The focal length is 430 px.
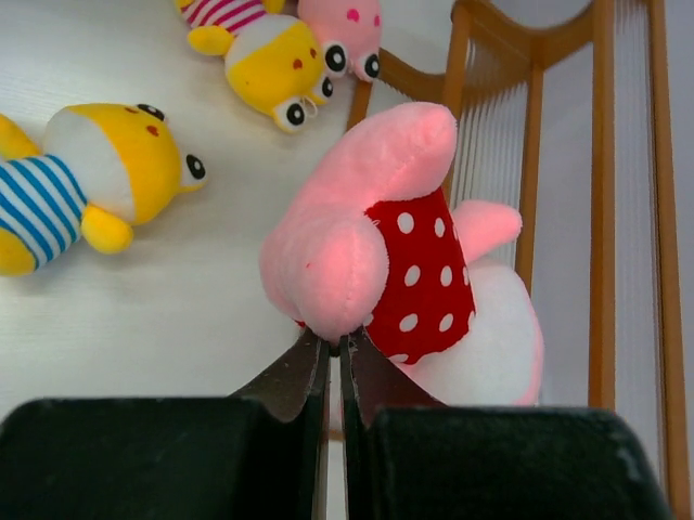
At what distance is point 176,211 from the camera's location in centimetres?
43.0

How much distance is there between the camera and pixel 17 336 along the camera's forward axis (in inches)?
13.72

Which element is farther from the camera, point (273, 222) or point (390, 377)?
point (273, 222)

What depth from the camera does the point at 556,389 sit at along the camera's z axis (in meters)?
0.315

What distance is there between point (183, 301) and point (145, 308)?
0.035 metres

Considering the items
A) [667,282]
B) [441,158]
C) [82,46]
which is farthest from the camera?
[82,46]

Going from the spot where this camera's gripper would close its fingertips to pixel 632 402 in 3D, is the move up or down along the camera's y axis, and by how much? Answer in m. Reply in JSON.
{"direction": "down", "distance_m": 0.072}

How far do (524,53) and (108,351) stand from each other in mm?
561

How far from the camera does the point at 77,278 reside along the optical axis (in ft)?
1.235

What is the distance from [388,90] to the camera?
1.980 ft

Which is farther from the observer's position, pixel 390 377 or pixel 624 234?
pixel 624 234

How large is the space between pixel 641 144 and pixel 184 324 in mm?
438

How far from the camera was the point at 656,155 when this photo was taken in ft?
1.152

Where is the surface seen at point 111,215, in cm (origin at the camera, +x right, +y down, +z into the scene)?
(-19.1, -3.9, 34.2)

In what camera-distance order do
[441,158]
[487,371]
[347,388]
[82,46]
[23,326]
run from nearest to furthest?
[347,388], [441,158], [487,371], [23,326], [82,46]

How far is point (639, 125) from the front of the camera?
1.161ft

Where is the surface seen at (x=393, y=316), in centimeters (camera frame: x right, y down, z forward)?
(1.7, 2.0, 16.0)

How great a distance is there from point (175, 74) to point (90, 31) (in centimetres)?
8.3

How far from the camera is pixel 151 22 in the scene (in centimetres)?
45.1

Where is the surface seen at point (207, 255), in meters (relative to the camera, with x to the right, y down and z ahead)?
(-0.144, -0.009, 0.438)

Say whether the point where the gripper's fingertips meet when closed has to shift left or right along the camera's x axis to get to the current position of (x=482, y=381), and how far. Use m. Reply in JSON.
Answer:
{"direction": "right", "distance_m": 0.064}

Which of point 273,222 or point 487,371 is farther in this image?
point 273,222

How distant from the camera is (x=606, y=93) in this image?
318mm

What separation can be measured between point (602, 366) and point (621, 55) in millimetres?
282

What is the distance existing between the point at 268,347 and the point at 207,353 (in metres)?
0.063

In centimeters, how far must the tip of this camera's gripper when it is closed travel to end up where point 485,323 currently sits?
8.2

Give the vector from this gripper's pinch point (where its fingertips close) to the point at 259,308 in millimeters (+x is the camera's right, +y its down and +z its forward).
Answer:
(-90, 28, 306)
